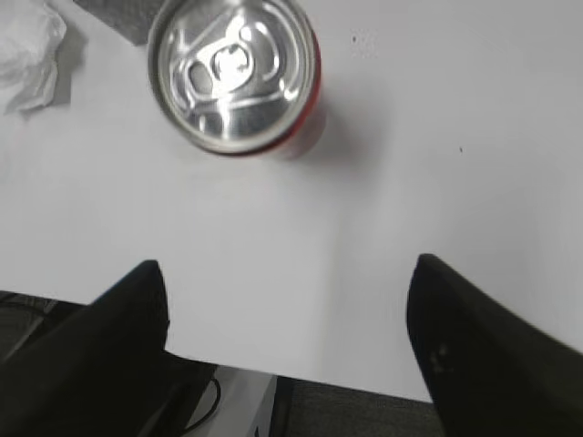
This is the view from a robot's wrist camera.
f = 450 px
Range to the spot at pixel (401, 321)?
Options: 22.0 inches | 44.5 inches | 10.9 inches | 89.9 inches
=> 10.9 inches
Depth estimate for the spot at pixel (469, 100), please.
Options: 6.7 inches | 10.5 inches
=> 10.5 inches
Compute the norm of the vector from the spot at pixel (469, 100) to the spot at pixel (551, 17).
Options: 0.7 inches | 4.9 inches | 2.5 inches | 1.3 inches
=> 2.5 inches
